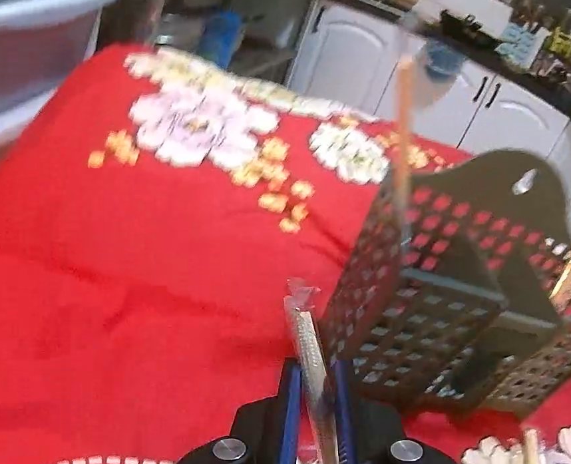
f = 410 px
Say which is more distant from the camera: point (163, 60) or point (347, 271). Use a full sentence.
Between point (163, 60) and point (347, 271), the greater distance from the camera belongs to point (163, 60).

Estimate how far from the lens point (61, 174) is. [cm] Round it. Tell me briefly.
The range from the camera to point (61, 174) is 32 cm.

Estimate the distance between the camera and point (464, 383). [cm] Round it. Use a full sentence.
The distance from the camera to point (464, 383) comes out to 23 cm.

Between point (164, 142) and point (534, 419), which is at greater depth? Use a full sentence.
Looking at point (164, 142) and point (534, 419), the one further back is point (164, 142).

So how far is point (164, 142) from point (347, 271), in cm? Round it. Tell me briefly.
As the crow flies, point (164, 142) to point (347, 271) is 24 cm.

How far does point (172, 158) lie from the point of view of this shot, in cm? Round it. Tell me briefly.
Point (172, 158) lies at roughly 38 cm from the camera.

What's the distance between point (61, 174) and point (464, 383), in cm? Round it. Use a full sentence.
Measured point to point, point (61, 174) and point (464, 383) are 35 cm apart.

